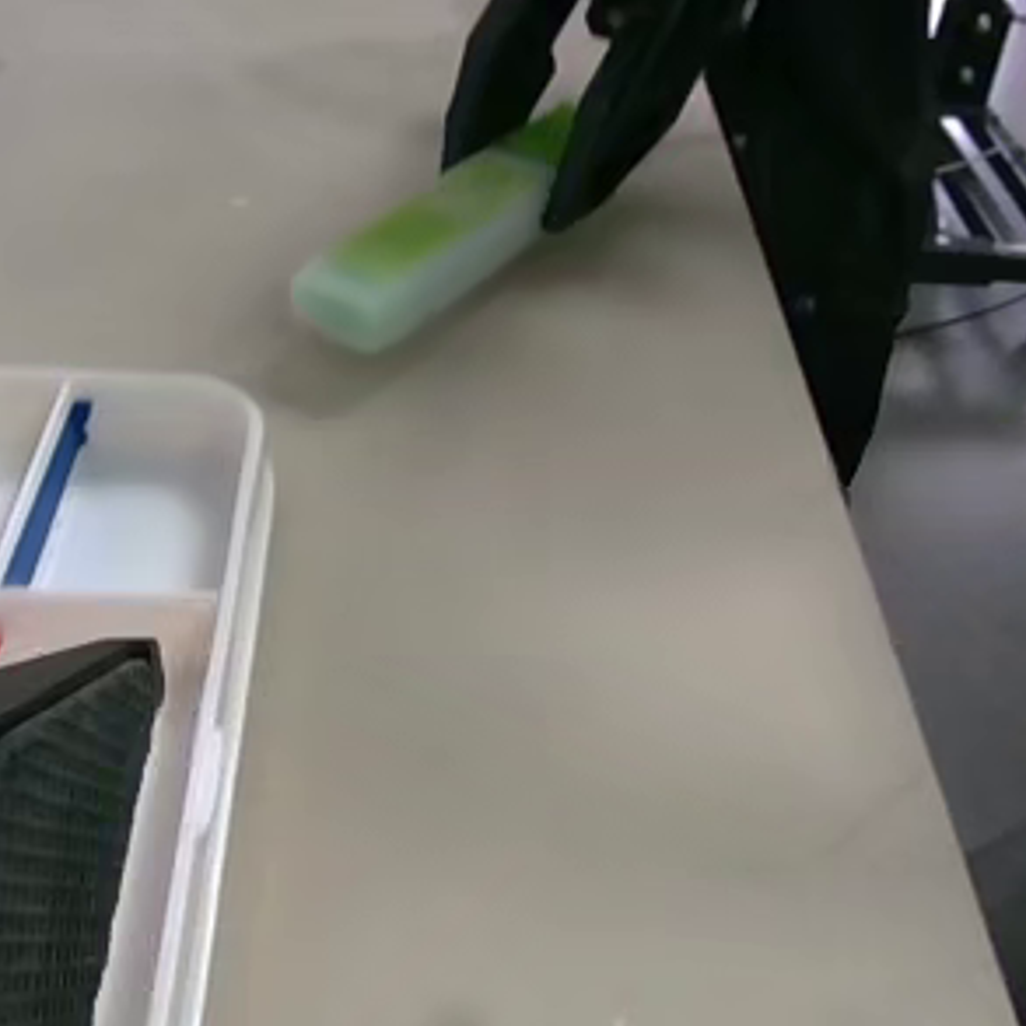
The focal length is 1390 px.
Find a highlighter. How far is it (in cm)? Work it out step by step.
Pixel: (421, 246)
Endpoints: (425, 192), (484, 282)
Apparent span = sqrt((484 - 425)**2 + (282 - 192)**2) = 108 px
Physical span ~ 2.6 cm
Depth = focal length * physical span / apparent span = 1390 * 2.6 / 108 = 33.5 cm
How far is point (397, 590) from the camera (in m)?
0.257
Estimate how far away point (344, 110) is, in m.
0.418
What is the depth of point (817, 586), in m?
0.276
